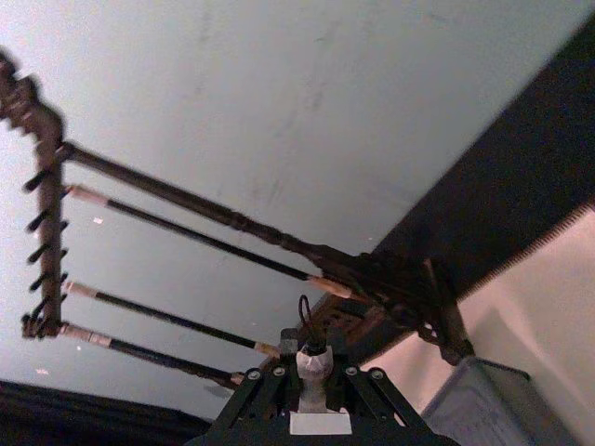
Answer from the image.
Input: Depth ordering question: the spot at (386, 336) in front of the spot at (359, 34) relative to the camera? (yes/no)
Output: No.
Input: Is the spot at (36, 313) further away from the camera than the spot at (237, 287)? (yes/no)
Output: No.
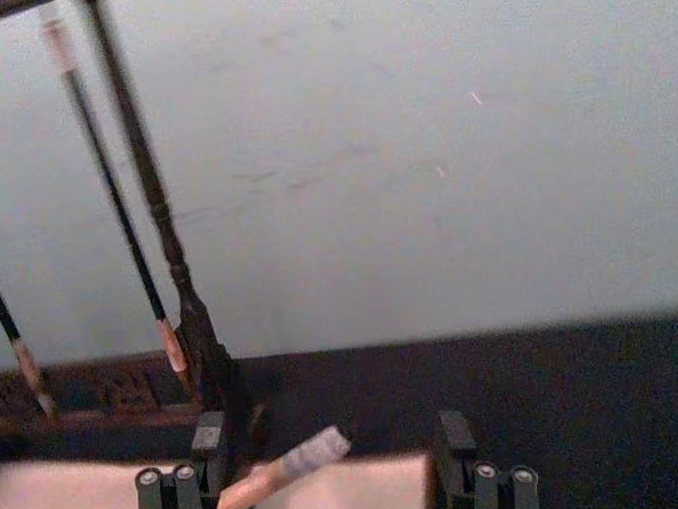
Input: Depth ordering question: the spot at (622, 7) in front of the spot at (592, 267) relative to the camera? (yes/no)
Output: Yes.
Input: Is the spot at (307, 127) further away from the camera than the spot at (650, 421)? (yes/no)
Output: Yes.
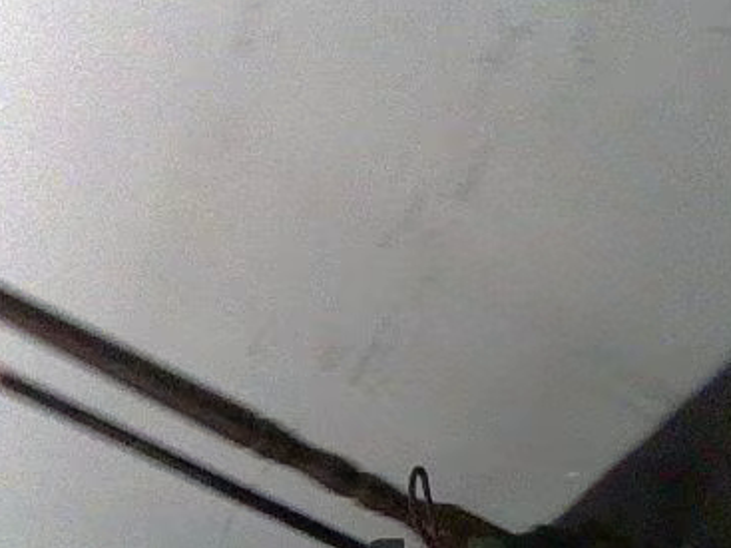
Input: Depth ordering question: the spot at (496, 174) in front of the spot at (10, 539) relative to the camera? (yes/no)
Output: Yes.
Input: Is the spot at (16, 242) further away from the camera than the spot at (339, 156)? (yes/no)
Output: Yes.
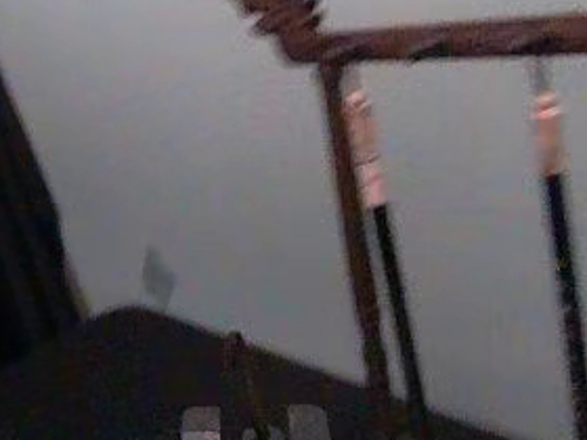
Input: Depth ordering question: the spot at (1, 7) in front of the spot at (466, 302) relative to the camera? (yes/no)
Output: No.
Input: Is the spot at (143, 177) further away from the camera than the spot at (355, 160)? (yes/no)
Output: Yes.
